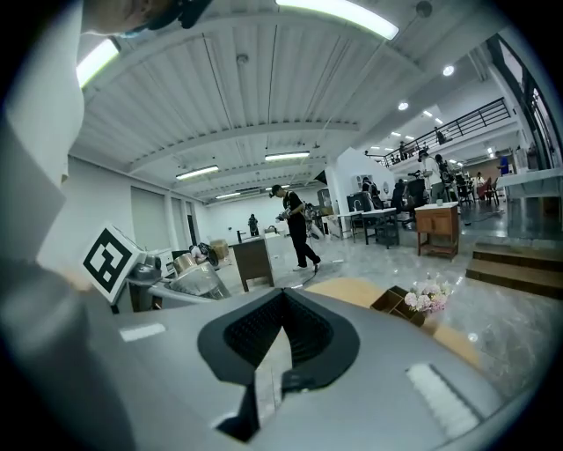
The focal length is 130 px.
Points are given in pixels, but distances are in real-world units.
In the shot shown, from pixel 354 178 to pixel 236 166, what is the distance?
13.287 feet

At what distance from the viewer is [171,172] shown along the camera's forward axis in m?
2.845

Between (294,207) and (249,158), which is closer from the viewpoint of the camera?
(294,207)

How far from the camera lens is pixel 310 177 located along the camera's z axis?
15.211ft

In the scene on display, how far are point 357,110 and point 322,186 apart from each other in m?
3.109

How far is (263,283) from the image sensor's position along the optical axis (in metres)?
2.039

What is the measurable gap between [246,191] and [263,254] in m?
3.257

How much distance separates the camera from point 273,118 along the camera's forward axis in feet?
6.775

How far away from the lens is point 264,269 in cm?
181.9

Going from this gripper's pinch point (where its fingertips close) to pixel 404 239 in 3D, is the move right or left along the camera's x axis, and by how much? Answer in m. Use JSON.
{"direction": "right", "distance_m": 2.417}

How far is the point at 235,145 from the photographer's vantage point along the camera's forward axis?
8.805 ft

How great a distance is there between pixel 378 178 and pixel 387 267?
4.327 meters

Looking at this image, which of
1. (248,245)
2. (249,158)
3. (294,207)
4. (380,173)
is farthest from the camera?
(380,173)

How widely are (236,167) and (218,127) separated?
190.6 centimetres

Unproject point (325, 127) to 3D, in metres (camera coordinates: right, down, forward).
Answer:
(0.871, -1.976, 2.307)

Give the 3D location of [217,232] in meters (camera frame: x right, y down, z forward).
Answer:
(-2.349, 0.301, 4.462)

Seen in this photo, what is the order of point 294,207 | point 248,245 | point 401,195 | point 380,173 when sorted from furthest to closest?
point 380,173 > point 401,195 > point 294,207 > point 248,245

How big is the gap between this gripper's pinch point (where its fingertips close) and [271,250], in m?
3.284

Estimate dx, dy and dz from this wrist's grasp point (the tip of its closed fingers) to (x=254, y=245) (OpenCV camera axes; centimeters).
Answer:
(-39.1, 24.7, 169.6)

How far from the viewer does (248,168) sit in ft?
12.783

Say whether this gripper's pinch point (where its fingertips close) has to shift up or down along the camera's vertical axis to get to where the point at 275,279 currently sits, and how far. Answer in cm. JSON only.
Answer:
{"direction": "down", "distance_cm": 88.7}

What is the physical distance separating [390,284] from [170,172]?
503.2 cm

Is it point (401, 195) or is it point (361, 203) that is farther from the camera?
point (361, 203)

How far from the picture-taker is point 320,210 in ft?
15.975

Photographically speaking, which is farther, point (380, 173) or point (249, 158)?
point (380, 173)

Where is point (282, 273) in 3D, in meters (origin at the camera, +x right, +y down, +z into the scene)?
(-0.011, 0.906, 2.330)

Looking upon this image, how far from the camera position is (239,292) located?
1854 mm
